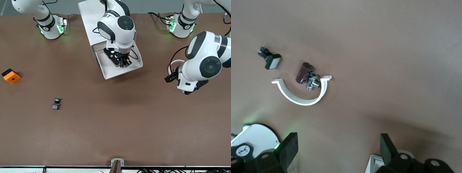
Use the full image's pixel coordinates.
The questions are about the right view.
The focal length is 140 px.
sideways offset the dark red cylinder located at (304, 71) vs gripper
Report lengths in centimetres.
11 left
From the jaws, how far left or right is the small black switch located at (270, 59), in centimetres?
21 left
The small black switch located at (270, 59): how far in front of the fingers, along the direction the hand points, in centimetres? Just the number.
25
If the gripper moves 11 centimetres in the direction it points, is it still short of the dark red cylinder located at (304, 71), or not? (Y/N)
Y
